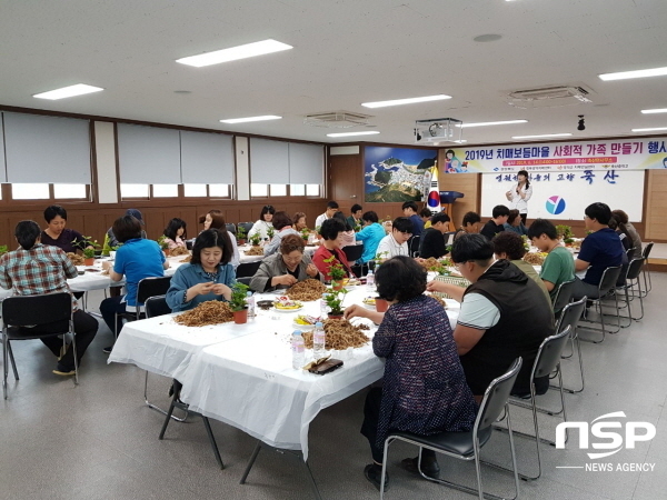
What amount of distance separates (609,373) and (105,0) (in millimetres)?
4853

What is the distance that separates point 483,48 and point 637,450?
10.9 feet

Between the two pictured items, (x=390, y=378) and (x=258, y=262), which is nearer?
(x=390, y=378)

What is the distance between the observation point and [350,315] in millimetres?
2758

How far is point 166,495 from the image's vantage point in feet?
8.16

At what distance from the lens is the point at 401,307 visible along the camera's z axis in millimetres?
2197

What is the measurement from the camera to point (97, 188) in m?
8.39

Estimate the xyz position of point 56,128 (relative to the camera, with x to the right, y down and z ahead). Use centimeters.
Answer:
(-442, -194, 777)

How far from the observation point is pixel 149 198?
935cm

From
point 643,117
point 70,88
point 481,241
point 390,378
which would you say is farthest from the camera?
point 643,117

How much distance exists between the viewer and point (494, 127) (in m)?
9.58

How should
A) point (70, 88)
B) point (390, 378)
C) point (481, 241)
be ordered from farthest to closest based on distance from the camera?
point (70, 88)
point (481, 241)
point (390, 378)

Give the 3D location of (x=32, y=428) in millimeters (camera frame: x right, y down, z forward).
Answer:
(-1978, 1174, 3205)

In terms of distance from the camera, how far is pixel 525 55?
4492 mm

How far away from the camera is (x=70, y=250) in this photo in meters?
5.85

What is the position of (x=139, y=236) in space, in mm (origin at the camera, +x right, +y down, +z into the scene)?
(-1765, -126, 4434)

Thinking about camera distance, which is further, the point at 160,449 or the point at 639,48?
the point at 639,48

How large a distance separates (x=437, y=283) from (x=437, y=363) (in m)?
1.17

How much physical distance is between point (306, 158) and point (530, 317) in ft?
34.1

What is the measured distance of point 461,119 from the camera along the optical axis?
8.48 metres

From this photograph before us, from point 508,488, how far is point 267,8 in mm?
3307

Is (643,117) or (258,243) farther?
(643,117)

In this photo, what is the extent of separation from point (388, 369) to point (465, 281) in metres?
1.68
